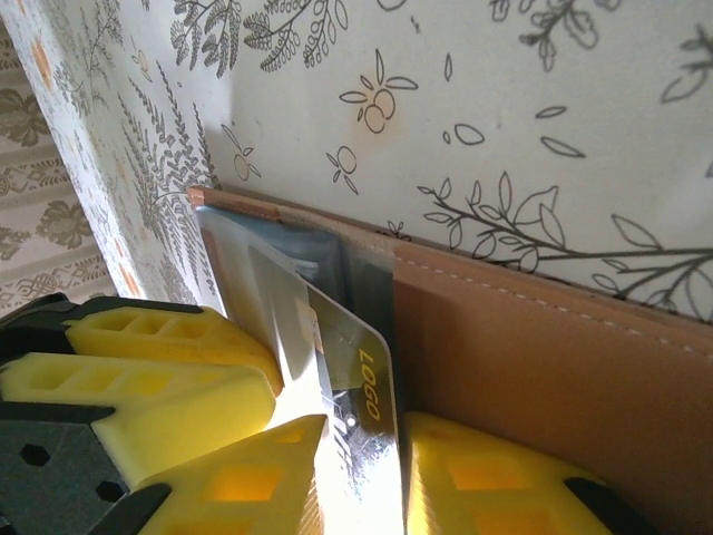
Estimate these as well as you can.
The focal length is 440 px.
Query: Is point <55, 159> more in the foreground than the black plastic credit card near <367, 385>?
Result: No
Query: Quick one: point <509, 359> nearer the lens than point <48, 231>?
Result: Yes
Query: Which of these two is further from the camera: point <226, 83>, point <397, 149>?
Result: That's point <226, 83>.
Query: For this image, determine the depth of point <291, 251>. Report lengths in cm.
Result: I'd say 9.3 cm.
